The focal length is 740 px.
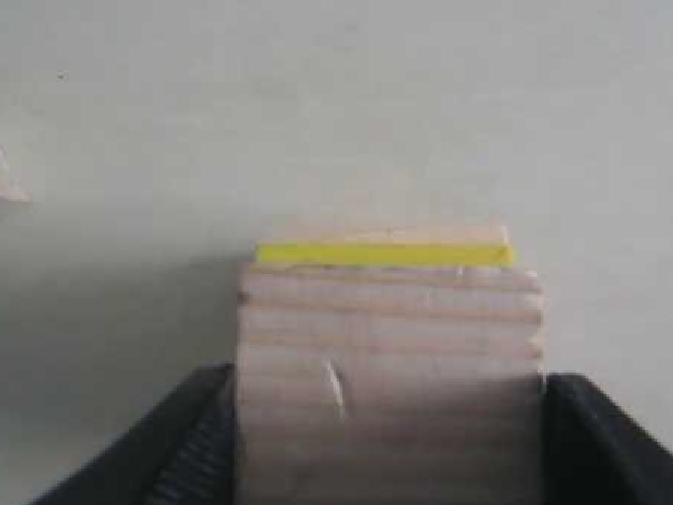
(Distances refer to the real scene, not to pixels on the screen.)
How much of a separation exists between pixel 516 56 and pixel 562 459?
0.239 m

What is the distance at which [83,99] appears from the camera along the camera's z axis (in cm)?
30.8

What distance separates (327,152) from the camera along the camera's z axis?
30.8cm

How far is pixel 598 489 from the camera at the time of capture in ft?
0.299

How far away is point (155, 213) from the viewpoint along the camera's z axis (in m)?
0.307

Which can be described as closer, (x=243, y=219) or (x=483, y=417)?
(x=483, y=417)

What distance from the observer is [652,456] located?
87 mm

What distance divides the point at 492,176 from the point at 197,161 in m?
0.123

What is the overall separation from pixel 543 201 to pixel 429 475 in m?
0.241

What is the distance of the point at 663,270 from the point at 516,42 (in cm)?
11.6

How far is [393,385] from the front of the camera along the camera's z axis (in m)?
0.113

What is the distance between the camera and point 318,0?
0.310m

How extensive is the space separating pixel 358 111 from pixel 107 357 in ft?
0.468

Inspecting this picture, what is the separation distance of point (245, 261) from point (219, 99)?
0.068m

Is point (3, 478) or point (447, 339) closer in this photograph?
point (447, 339)

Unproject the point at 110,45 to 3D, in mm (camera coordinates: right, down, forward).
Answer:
(-92, -85, 308)

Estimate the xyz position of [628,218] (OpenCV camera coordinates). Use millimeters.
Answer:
(125, -15, 309)

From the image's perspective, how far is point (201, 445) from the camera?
0.099 m

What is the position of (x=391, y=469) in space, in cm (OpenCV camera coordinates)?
(0.8, 3.0, 10.2)

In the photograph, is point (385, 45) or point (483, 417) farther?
point (385, 45)

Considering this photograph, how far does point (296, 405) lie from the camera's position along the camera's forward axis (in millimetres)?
113
